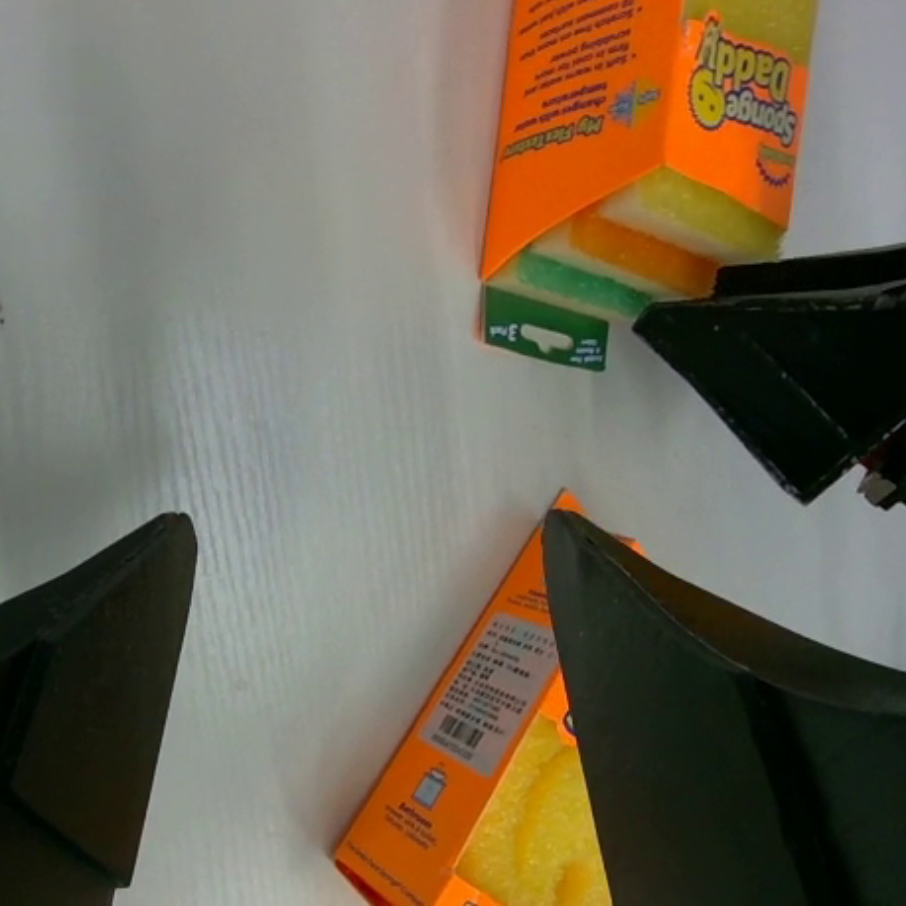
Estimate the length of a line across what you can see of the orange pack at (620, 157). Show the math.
Real size: about 9.2 cm
Opposite edges: (498, 143), (792, 179)
Apparent size = sqrt((792 - 498)^2 + (179 - 143)^2) = 296 px
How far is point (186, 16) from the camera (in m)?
0.191
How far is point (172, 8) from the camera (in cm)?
18.9
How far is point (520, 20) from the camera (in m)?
0.251
